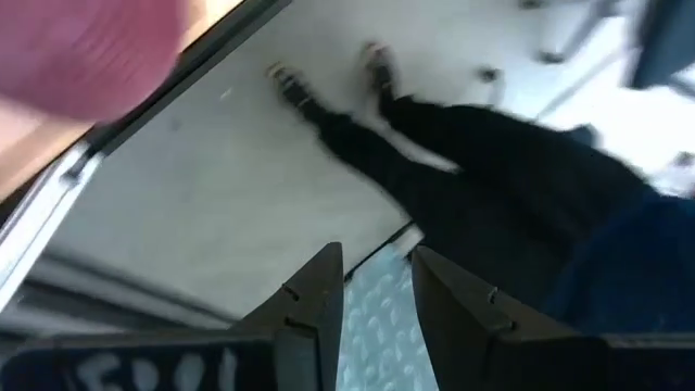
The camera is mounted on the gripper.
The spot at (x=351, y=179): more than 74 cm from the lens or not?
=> Yes
